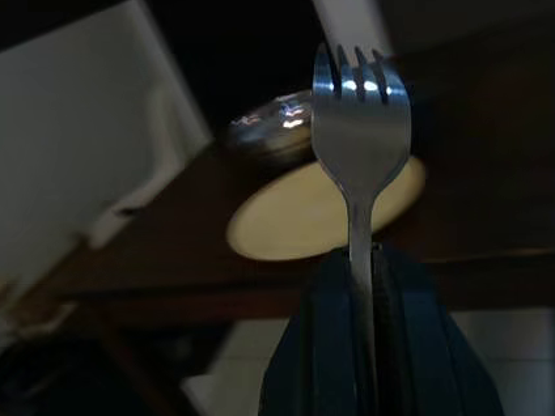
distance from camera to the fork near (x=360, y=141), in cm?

approx. 12.0cm

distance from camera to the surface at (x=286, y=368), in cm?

approx. 7.7cm

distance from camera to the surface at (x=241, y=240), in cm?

approx. 54.3cm

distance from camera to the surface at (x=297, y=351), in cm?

approx. 7.9cm

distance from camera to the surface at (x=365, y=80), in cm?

approx. 12.8cm

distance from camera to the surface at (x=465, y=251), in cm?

approx. 38.9cm

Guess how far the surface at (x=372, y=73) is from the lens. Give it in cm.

approx. 13.1cm

